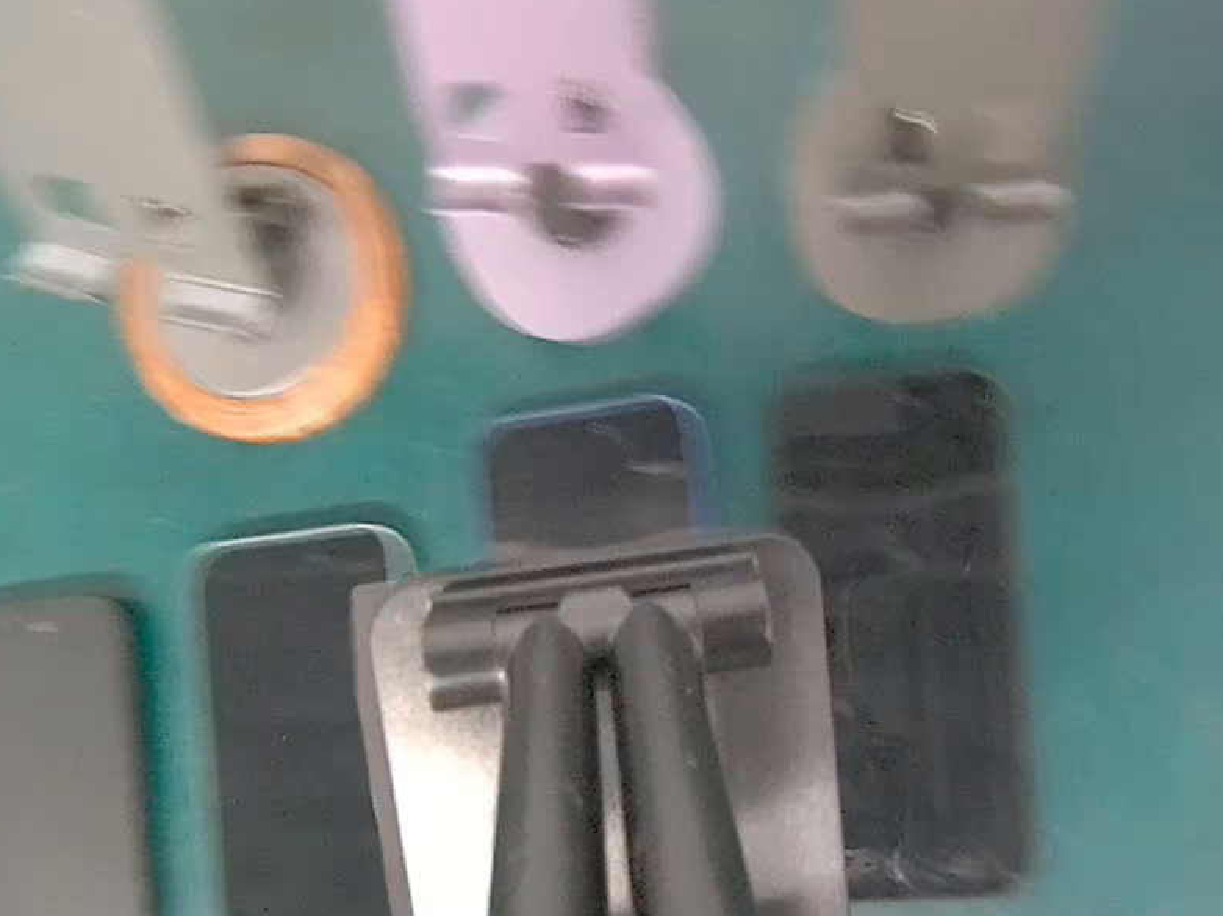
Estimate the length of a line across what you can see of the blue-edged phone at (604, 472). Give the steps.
True size: about 7.1 cm
Edges: (484, 492), (704, 457)
Size in pixels = sqrt((704 - 484)^2 + (492 - 457)^2) = 223 px
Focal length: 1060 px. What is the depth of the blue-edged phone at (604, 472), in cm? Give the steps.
Depth = focal length * true size / size in pixels = 1060 * 7.1 / 223 = 33.7 cm
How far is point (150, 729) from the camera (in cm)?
34.8
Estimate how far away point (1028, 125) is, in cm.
26.6
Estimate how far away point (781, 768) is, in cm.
15.1
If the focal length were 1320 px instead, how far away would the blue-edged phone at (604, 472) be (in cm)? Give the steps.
Depth = focal length * true size / size in pixels = 1320 * 7.1 / 223 = 42.0 cm
